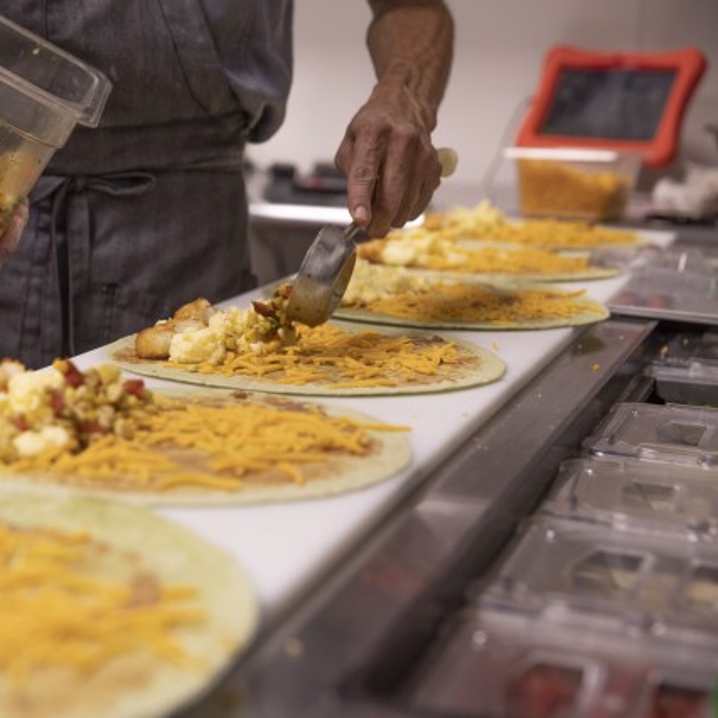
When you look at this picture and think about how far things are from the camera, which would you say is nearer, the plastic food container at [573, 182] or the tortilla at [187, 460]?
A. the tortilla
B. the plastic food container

A.

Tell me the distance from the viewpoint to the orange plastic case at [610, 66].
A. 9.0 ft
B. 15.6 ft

A.

